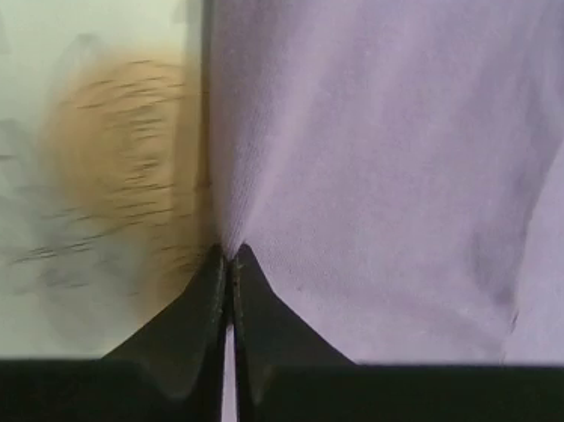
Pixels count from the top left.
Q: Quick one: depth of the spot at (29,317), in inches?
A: Looks like 5.5 inches.
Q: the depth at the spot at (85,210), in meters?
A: I'd estimate 0.132 meters.
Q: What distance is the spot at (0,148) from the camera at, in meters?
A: Looks like 0.118 meters.
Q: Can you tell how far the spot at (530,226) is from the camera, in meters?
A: About 0.196 meters.
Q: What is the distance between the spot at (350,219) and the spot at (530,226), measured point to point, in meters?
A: ~0.068 meters
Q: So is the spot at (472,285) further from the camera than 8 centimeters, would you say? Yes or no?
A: yes
